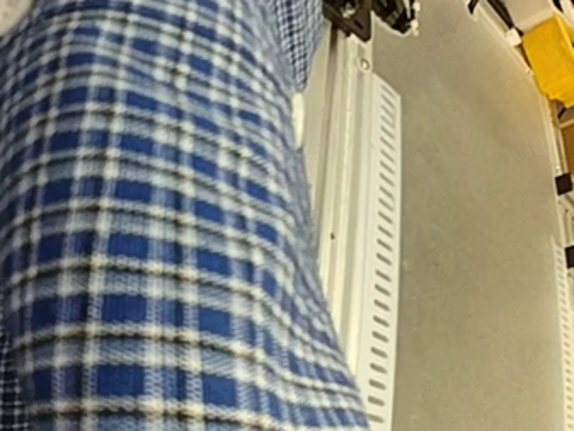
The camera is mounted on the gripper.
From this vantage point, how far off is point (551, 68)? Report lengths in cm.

It's about 82.4 cm away.

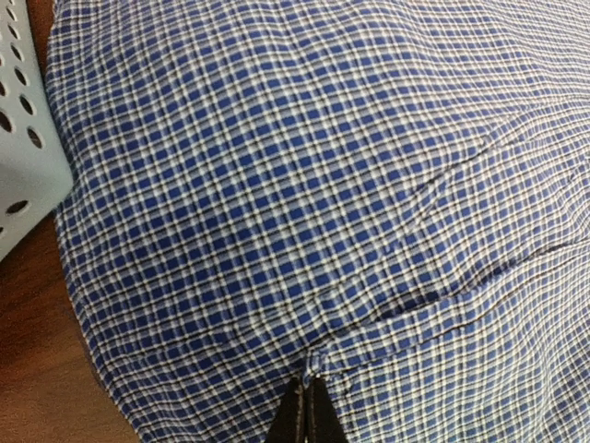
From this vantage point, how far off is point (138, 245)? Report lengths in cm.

It's about 9.1 cm away.

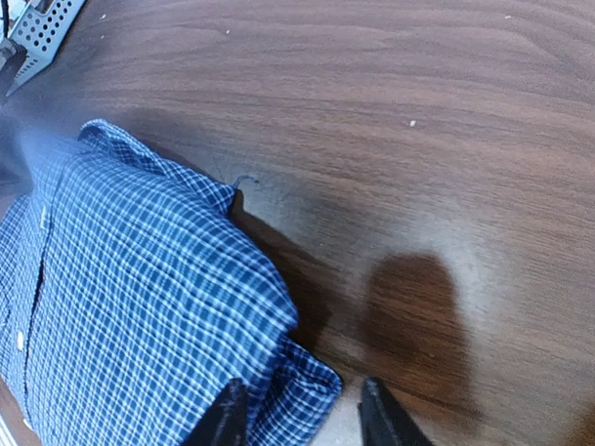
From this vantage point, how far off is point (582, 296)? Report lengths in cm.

It's about 9.9 cm away.

